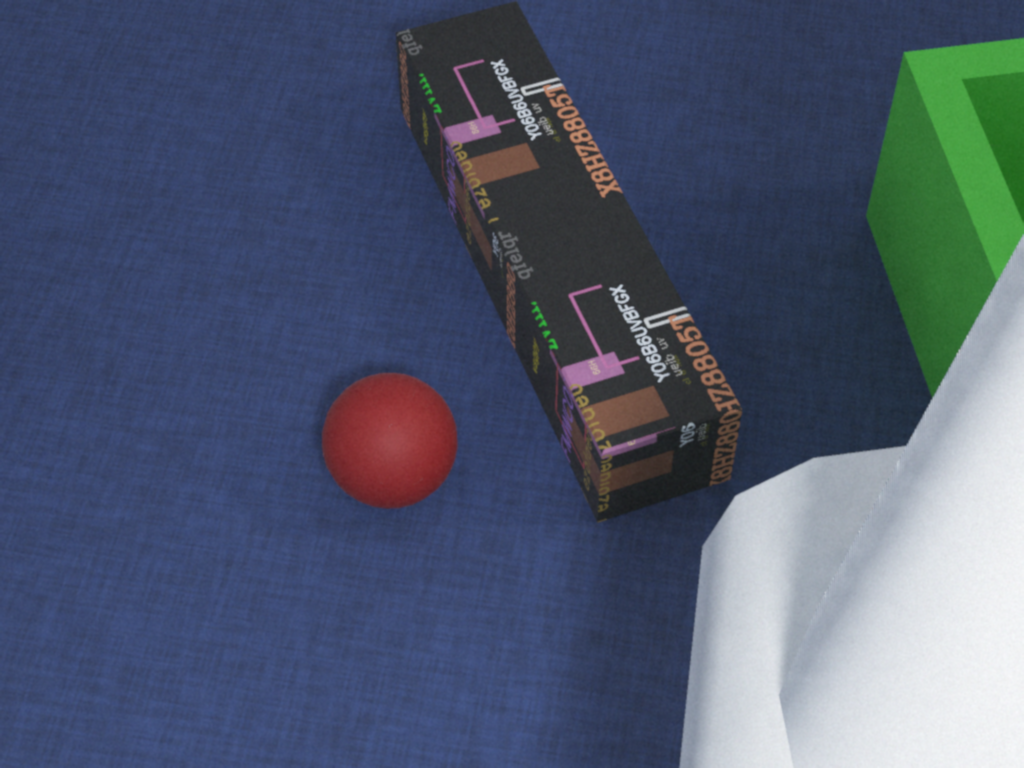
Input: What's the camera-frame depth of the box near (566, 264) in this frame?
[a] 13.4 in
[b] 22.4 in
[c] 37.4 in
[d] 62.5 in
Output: [b] 22.4 in
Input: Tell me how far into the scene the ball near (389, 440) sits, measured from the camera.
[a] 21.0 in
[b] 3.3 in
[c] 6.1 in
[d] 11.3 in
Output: [a] 21.0 in
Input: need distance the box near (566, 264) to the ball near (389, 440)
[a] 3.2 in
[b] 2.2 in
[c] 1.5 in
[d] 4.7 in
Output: [a] 3.2 in
